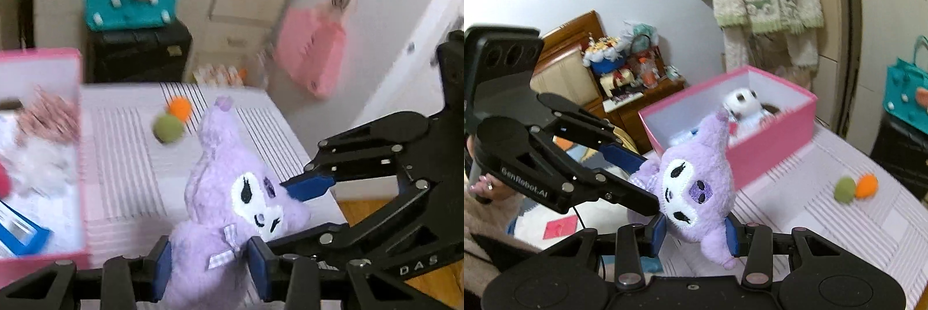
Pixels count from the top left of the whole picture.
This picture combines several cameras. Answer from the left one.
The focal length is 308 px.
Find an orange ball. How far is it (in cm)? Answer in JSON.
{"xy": [180, 109], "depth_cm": 45.2}
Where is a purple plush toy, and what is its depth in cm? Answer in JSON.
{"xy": [225, 201], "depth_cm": 15.3}
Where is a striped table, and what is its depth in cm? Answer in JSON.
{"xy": [123, 164], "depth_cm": 39.5}
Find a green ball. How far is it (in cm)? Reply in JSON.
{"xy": [168, 128], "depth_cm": 42.5}
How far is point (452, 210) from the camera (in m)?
0.12
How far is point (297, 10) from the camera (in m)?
1.02
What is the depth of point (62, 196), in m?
0.33
